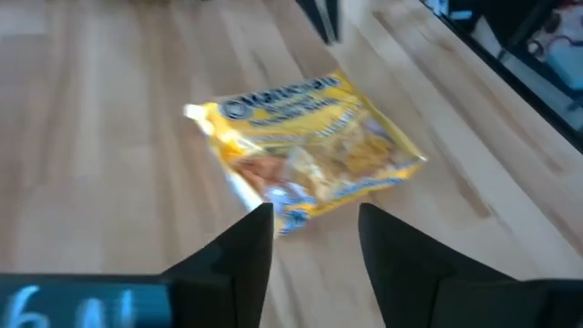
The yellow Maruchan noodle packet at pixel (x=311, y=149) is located 8.2 cm from the end effector's fingertips.
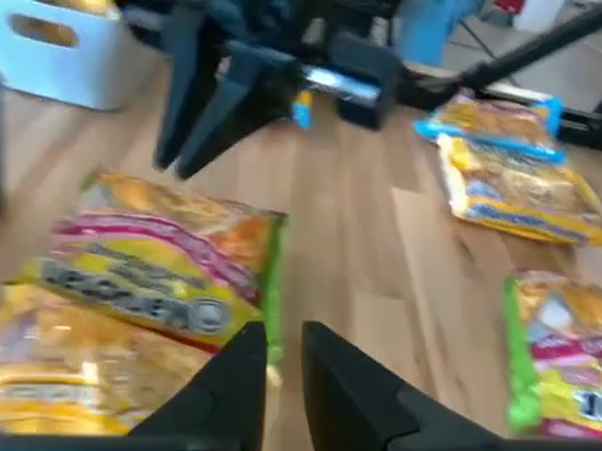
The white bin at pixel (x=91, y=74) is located 36.7 cm from the end effector's fingertips.
